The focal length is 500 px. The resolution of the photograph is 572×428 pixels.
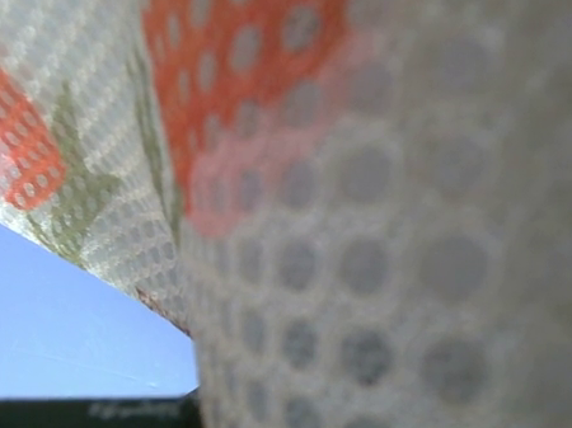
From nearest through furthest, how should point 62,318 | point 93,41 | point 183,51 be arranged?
point 183,51, point 93,41, point 62,318

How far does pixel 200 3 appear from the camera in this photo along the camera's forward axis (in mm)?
63

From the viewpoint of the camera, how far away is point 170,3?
0.068m

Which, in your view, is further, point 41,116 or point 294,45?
point 41,116

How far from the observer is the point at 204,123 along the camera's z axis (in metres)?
0.064

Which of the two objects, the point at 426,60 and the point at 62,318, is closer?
the point at 426,60

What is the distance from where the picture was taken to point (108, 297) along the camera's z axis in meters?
0.672

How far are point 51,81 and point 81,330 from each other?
631 mm

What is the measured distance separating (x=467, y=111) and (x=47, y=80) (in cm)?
8.3

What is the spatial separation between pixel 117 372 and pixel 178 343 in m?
0.086

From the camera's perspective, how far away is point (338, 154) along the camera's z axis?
0.049 meters

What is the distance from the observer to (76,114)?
0.321 ft

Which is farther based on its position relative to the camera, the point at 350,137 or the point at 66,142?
the point at 66,142

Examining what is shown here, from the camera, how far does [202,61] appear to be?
64 millimetres

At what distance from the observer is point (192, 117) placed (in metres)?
0.066

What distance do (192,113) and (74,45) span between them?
0.124 feet

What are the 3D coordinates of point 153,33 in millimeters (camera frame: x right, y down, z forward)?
(-18, -25, 73)

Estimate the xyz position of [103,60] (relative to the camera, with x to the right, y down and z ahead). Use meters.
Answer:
(-0.030, -0.025, 0.087)

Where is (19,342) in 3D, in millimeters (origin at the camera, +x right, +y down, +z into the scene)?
(-334, 162, 642)

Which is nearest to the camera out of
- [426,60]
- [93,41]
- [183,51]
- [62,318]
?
[426,60]

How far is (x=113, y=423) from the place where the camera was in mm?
34

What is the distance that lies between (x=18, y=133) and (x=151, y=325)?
60.9 cm

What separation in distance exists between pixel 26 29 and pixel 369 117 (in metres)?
0.075
